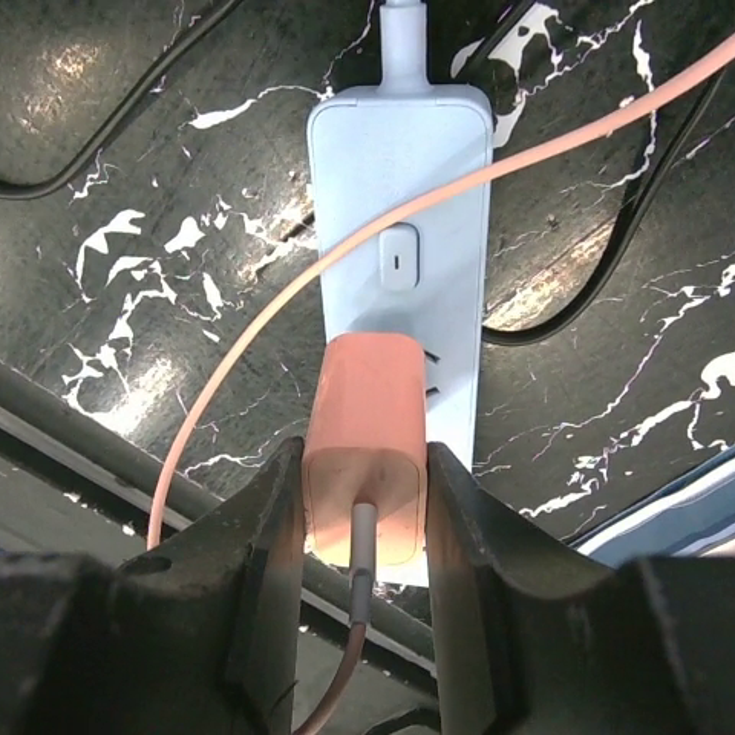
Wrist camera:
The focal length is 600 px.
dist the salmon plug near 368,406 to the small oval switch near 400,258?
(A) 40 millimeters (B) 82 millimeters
A

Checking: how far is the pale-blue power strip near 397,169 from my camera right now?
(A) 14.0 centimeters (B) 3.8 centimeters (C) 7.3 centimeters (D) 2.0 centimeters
A

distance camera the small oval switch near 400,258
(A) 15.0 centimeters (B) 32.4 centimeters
A

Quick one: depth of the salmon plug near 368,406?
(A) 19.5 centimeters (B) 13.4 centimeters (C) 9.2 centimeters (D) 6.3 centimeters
B

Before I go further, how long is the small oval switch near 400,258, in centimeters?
1.7 centimeters.

